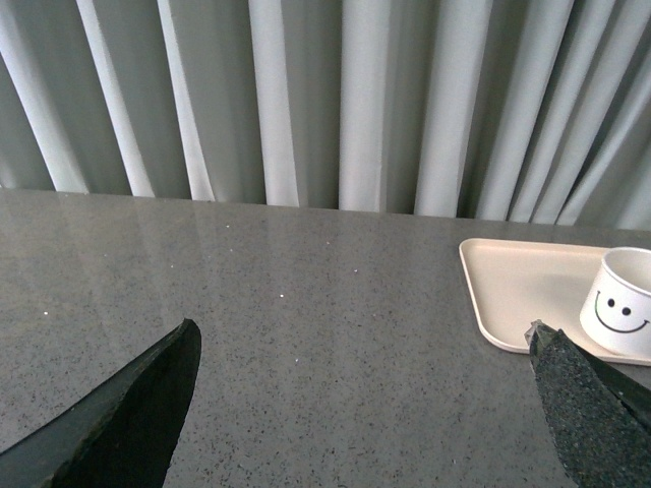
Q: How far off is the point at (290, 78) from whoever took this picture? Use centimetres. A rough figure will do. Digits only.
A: 59
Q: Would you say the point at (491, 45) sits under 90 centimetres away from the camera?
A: Yes
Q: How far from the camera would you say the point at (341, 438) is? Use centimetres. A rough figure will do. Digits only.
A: 34
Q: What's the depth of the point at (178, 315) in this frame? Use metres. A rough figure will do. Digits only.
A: 0.47
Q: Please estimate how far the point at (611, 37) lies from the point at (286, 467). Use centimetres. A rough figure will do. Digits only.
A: 63
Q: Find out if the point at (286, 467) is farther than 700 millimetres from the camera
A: No
